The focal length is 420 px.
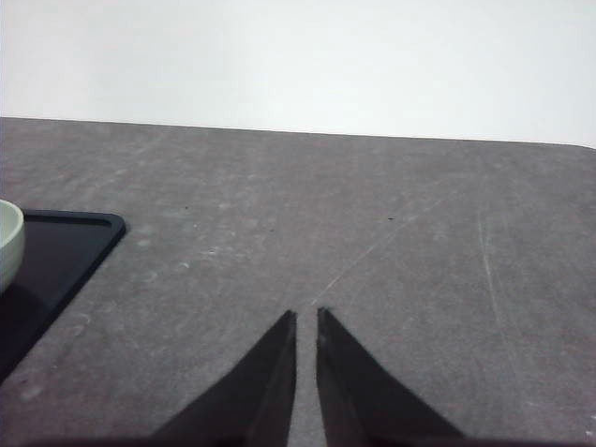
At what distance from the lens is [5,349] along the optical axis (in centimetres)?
28.3

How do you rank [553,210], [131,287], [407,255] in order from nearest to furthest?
[131,287] < [407,255] < [553,210]

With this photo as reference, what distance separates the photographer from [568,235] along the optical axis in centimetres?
44.6

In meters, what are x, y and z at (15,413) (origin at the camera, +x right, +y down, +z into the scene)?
(-0.163, 0.110, 0.247)

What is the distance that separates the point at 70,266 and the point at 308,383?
0.23 meters

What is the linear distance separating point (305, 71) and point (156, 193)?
1.076 ft

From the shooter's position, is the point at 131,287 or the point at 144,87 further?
the point at 144,87

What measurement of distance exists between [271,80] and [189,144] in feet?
0.56

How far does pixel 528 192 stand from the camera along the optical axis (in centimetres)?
53.8

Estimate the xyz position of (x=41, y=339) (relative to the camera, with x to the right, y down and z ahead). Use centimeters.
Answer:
(-17.7, 8.1, 29.9)

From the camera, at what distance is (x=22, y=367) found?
277 mm

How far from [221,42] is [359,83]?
0.23 meters

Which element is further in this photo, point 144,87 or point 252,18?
point 144,87

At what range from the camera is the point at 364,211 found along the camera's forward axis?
0.48 m

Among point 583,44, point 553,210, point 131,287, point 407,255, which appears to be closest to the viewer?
point 131,287

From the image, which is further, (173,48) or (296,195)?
(173,48)

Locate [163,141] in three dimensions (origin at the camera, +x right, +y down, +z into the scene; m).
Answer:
(-0.207, -0.126, 0.660)

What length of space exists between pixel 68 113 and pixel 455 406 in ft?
2.47

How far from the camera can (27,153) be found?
60.3 centimetres

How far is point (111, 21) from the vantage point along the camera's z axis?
0.67 m

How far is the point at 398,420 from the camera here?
0.231 ft

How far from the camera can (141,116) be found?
737mm

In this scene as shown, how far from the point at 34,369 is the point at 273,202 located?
0.28 metres
